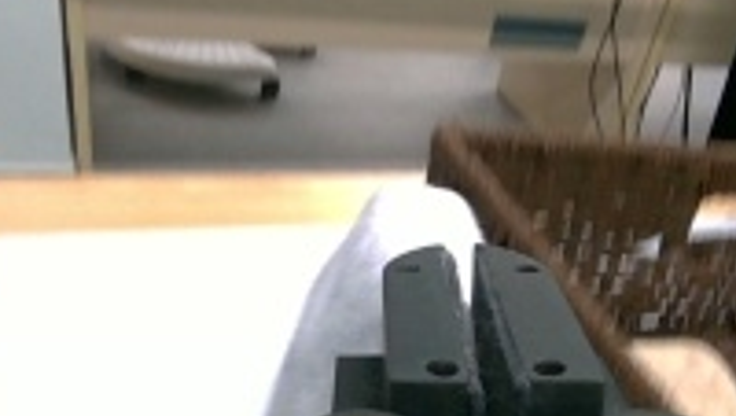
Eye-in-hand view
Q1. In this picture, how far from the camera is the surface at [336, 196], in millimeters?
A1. approximately 537mm

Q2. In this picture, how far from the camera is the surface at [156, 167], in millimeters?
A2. approximately 1707mm

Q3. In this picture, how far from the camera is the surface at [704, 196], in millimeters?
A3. approximately 389mm

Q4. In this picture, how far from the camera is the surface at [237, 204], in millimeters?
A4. approximately 513mm

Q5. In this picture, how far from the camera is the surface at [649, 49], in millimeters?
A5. approximately 1753mm

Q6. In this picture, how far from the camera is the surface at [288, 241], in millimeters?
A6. approximately 468mm

